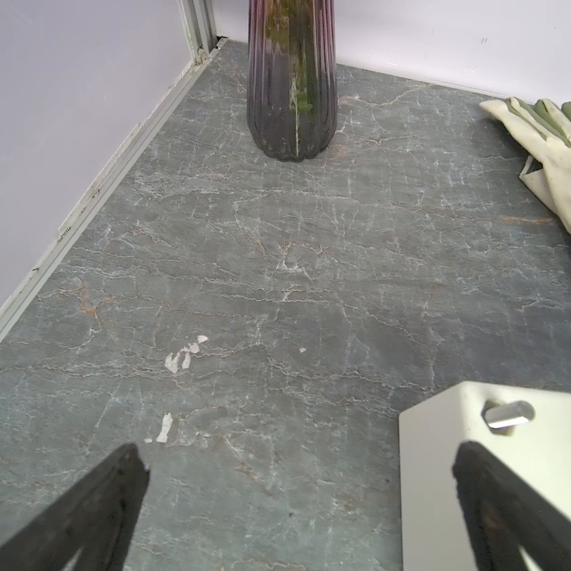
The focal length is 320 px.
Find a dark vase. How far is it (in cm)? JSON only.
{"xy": [292, 102], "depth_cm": 32.9}
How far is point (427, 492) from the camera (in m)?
0.179
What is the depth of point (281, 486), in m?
0.229
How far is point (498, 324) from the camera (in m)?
0.281
